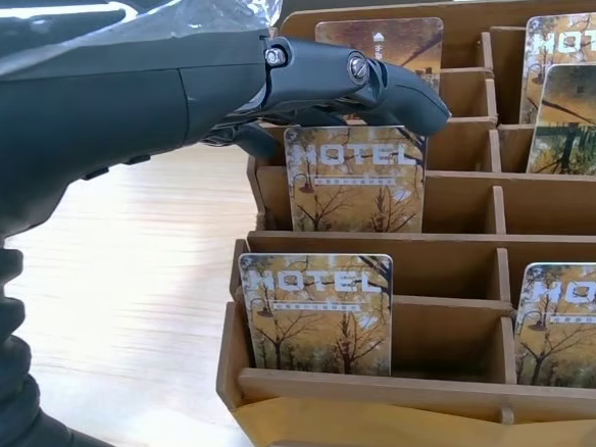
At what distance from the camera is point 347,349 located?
0.518 feet

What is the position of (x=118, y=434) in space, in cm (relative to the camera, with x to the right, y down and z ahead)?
(-8.6, 10.2, 21.3)

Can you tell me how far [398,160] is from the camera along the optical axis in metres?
0.162

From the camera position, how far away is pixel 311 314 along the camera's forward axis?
0.154 meters

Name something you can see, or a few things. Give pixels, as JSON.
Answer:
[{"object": "wooden slotted tray", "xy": [494, 393]}, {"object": "upright orange HOTEL key card", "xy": [354, 179]}]

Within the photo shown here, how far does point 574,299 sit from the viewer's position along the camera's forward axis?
0.134 metres

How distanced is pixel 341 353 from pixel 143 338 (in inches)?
5.51

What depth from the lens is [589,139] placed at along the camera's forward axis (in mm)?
166

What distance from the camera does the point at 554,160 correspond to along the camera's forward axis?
0.172 metres

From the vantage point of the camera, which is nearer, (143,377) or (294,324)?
(294,324)

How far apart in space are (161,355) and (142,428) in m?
0.039

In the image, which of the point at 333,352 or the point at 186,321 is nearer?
the point at 333,352

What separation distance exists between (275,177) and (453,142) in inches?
2.99

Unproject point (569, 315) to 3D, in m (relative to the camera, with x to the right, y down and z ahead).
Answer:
(0.088, 0.030, 0.137)

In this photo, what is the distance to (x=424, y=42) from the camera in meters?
0.181

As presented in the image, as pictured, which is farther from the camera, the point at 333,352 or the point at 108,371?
the point at 108,371

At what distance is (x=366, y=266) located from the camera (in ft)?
0.466

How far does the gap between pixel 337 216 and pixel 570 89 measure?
100 mm
